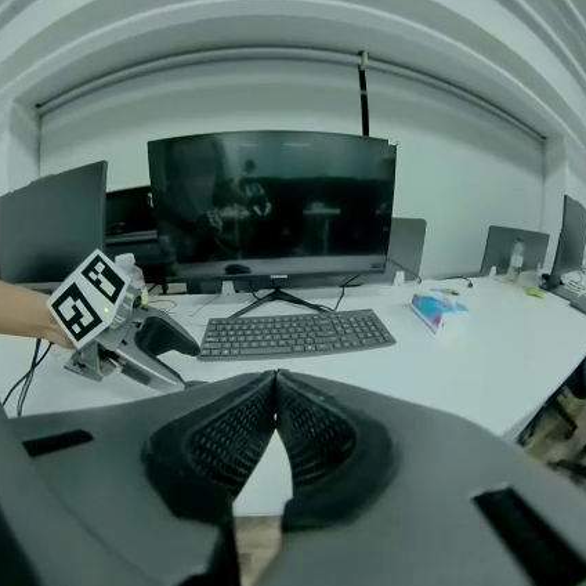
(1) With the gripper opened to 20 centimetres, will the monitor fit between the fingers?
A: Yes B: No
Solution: B
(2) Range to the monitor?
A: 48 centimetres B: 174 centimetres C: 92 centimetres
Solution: A
